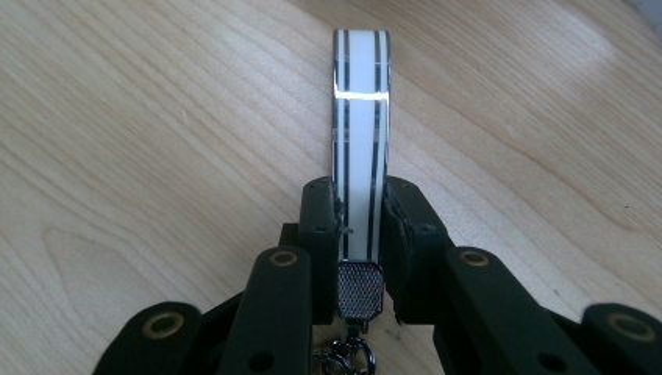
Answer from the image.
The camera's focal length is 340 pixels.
Question: Range to the surface at <448, 99>? A rough figure will do. Say it as you would aloud.
Answer: twelve centimetres

Question: Find the distance between the small clasp at pixel <344, 360> and the surface at <448, 99>. A rough figure will do. Say it as you would aloud.
Answer: nine centimetres

Question: For the surface at <305, 113> and the surface at <306, 249>, how much farther from the camera is the first? A rough figure will do. Say it as you would aloud.
Answer: four centimetres

Question: How much distance separates the camera from the small clasp at pixel <344, 360>? A rough figure will do. Say it as you would aloud.
Answer: nine centimetres

Question: Find the distance between the surface at <408, 150> and the camera. A rough figure will do. Say it as you would aloud.
Answer: twelve centimetres

Question: Give me the direct distance from the surface at <408, 150> to the surface at <456, 271>. A rough figure will do. Say it as you would aloud.
Answer: six centimetres

Question: Is the surface at <586, 221> farther from the camera than the surface at <456, 271>? True or false?
Answer: true

